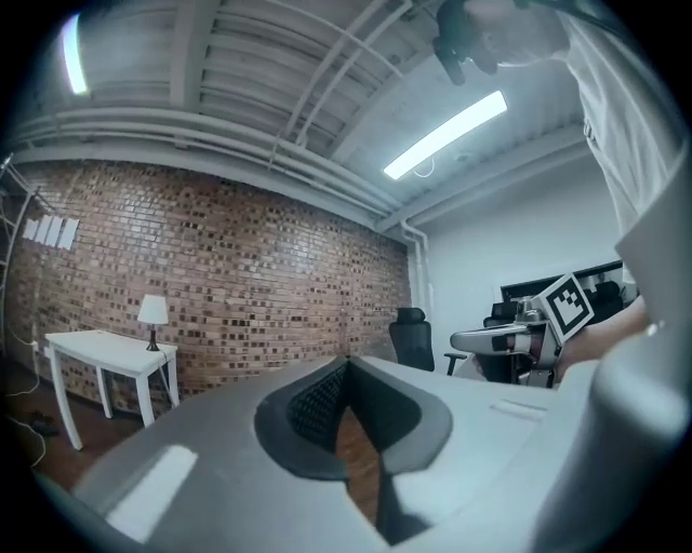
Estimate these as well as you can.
Pixel (304, 306) is how far from the camera in centimeters? Tell me briefly.
Answer:
I'd say 160 centimeters.
Where along the depth axis is pixel (444, 238), counting from the camera in centimeters? Tell me briefly.
Answer:
Its depth is about 227 centimeters.
What's the range from the camera to pixel (355, 297) in centimeters? Tell me briefly.
Answer:
About 200 centimeters from the camera.
